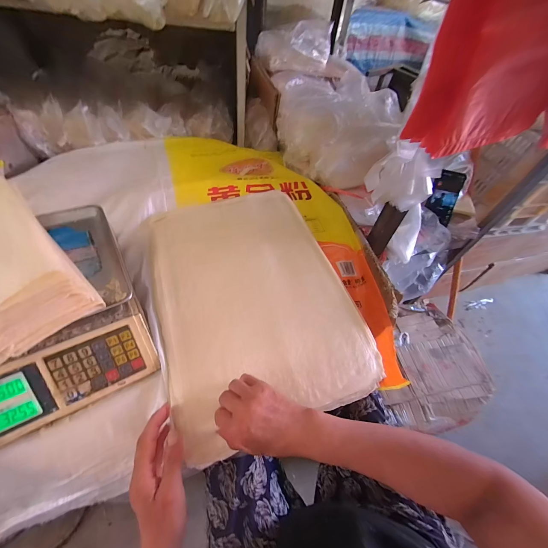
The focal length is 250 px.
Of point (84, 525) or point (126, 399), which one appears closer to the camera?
point (126, 399)

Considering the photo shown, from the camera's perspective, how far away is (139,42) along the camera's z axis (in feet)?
4.937

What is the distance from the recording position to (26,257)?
292 millimetres

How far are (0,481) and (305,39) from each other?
4.522ft

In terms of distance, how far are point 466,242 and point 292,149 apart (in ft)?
1.878

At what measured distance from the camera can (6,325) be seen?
282 mm

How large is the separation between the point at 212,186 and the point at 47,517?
2.145 ft

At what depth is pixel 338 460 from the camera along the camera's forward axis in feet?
0.922

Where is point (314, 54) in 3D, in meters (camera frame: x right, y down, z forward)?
(0.157, -0.850, 0.976)

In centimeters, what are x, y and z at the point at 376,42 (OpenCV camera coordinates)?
(70.5, -159.0, 173.0)

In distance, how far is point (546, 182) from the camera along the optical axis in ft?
2.356

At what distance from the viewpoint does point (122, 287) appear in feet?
1.268

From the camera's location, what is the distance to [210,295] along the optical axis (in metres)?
0.456

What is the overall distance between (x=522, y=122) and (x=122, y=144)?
905 millimetres

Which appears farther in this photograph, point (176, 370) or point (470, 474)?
point (176, 370)

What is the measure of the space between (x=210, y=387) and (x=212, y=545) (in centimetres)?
23.8

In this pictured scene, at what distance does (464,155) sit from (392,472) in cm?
73.0

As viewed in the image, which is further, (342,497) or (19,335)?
(342,497)

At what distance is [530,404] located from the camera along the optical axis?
1.133 metres

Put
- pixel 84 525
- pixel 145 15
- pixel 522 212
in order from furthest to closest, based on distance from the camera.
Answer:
pixel 522 212, pixel 84 525, pixel 145 15

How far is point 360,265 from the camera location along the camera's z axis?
1.895 feet

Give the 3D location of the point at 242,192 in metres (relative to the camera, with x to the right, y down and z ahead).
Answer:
(-0.083, -0.213, 0.662)

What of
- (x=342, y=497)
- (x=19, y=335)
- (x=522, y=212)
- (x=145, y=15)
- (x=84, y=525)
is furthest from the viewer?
(x=522, y=212)
